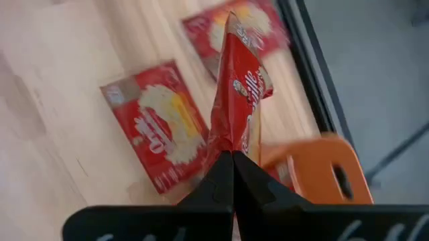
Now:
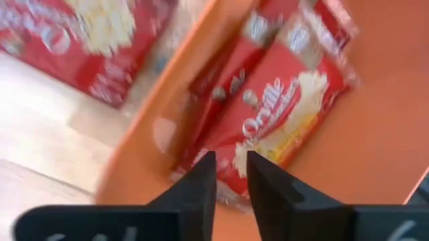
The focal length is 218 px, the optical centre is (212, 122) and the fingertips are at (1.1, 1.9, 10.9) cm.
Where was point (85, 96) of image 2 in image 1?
[151, 183]
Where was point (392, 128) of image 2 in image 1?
out of view
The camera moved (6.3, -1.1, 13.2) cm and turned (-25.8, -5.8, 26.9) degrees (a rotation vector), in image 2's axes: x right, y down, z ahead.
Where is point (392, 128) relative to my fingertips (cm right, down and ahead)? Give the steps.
Same point in image 1: out of view, so can't triangulate
Depth by eye: about 18.7 cm
Right of the camera: about 15.7 cm
Down from the camera: about 0.6 cm
Offset = (right, down, depth) - fingertips = (15.7, 0.6, 18.7) - (1.1, 1.9, 10.9) = (14.6, -1.3, 7.8) cm
Between the fingers? no
